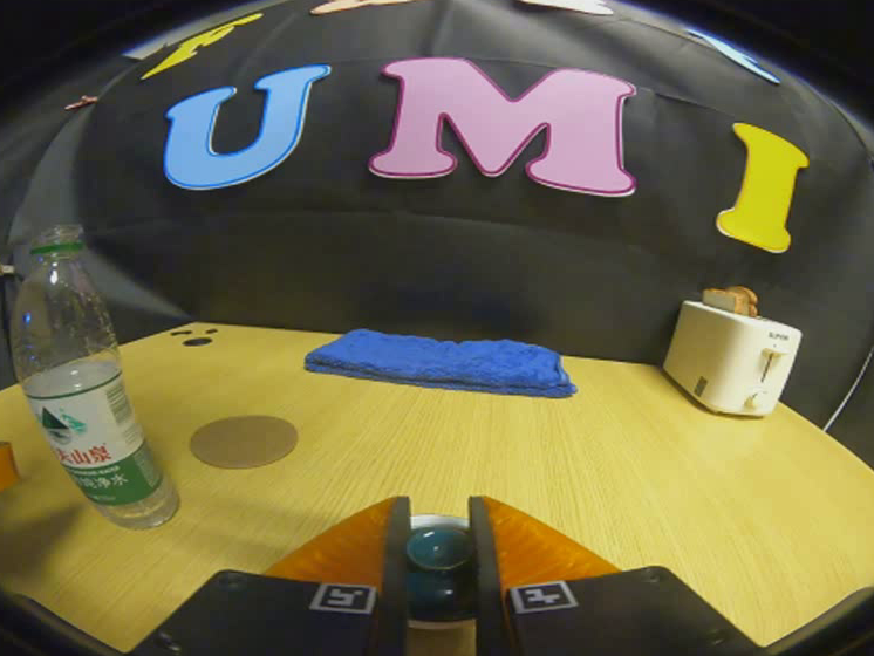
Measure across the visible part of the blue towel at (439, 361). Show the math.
Real size ≈ 37.0 cm
Edges: (310, 352), (564, 371)
Size in the image = √((564 − 310)² + (371 − 352)²) = 255 px
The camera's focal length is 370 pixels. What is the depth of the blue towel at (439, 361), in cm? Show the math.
Depth = focal length × real size ÷ size in the image = 370 × 37.0 ÷ 255 = 53.7 cm
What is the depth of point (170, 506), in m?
0.19
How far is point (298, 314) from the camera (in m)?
0.67
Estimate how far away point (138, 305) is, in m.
0.69
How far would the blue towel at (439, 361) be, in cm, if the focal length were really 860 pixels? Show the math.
Depth = focal length × real size ÷ size in the image = 860 × 37.0 ÷ 255 = 124.8 cm
